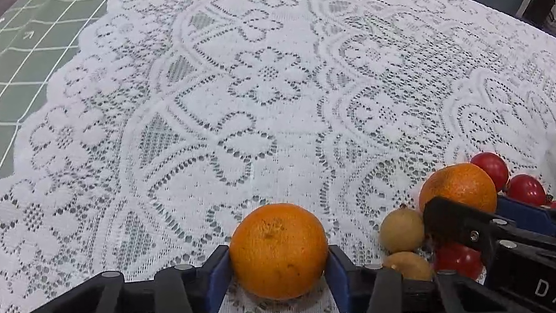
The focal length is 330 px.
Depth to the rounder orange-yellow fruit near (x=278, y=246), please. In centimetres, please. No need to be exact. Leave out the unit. 13
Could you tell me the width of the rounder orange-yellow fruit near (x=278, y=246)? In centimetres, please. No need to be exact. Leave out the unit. 4
